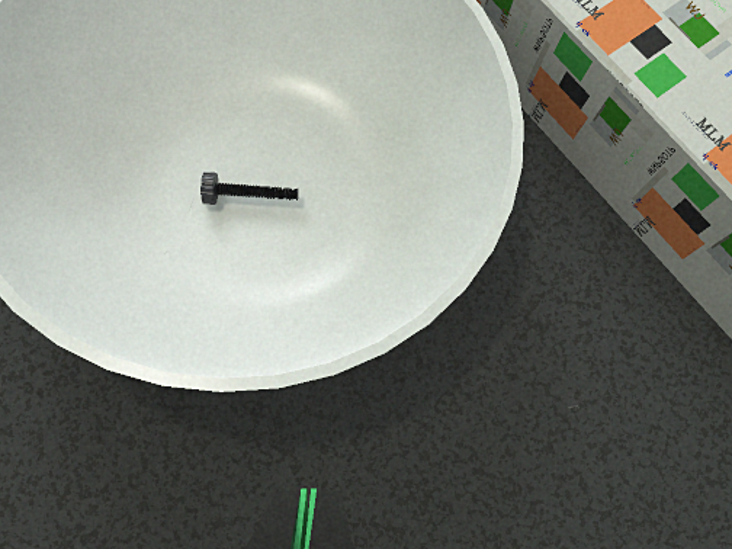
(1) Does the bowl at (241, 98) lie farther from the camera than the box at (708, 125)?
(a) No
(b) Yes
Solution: b
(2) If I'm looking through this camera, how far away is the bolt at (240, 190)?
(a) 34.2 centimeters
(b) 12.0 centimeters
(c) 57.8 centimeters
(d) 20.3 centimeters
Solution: d
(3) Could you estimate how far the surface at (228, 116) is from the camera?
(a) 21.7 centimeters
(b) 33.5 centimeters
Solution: a
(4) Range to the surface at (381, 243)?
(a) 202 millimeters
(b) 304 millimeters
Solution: a
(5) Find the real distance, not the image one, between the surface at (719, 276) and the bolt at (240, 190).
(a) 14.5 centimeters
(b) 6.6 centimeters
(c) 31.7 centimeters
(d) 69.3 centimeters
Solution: a
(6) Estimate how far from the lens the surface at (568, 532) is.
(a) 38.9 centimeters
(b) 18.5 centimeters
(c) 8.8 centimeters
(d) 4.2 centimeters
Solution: b
